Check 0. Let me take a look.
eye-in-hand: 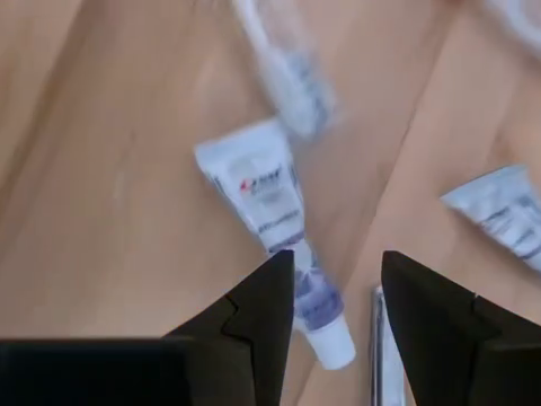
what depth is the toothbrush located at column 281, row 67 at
149 mm.

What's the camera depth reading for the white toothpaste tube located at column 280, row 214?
137 mm.

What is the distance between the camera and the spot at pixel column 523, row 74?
170 mm.

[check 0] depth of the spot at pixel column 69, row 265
142 mm.

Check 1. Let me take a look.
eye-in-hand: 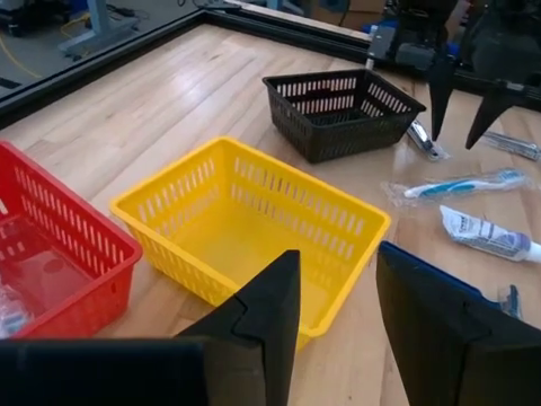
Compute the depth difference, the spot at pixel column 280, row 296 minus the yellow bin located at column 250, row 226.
-229 mm.

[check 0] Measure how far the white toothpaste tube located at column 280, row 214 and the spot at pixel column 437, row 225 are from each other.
83 mm.

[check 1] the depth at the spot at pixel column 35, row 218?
280 mm.

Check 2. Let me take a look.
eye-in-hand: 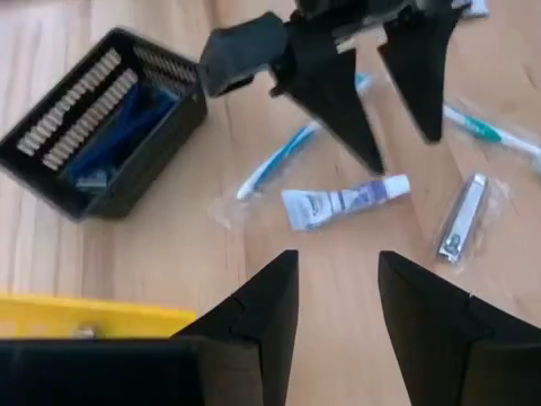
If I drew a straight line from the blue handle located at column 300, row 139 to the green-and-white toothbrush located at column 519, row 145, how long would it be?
182 mm.

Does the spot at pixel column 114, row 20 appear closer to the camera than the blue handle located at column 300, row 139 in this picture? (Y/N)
N.

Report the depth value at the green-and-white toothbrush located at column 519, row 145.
282 mm.

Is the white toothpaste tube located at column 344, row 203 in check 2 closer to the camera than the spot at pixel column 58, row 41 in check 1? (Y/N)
Y.

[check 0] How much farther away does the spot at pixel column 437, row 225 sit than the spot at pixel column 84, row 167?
28 mm.

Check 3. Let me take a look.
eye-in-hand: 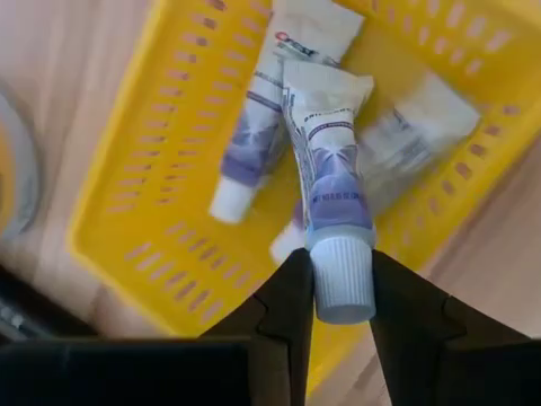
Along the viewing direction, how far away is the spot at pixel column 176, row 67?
137 mm.

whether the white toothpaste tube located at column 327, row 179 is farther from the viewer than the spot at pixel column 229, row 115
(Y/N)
N.

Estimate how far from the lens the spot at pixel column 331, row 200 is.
101 mm.

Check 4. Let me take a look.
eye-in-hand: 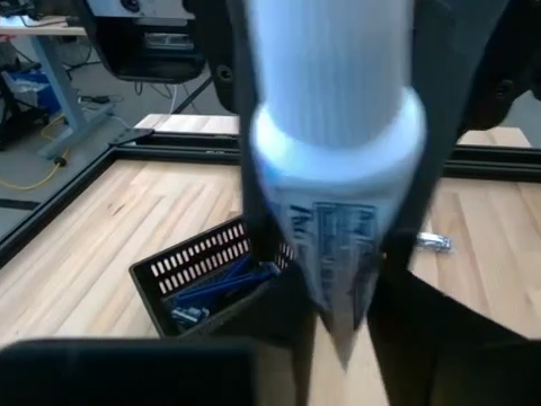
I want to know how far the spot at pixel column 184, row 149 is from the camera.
649 mm.

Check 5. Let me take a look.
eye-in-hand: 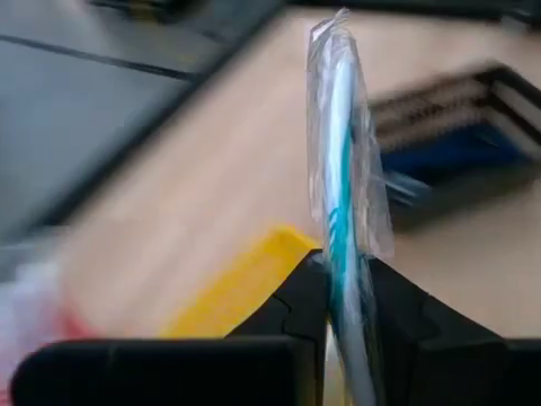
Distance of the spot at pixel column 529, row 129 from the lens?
267 mm.

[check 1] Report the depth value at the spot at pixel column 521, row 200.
374 mm.

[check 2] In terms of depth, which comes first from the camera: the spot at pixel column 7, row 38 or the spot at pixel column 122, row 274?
The spot at pixel column 122, row 274.

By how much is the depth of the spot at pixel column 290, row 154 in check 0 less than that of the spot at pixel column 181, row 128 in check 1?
265 mm.

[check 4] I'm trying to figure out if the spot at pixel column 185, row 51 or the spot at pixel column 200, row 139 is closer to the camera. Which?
The spot at pixel column 185, row 51.

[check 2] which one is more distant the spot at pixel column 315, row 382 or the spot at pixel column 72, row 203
The spot at pixel column 72, row 203.

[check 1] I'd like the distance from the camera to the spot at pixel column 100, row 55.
485 mm.

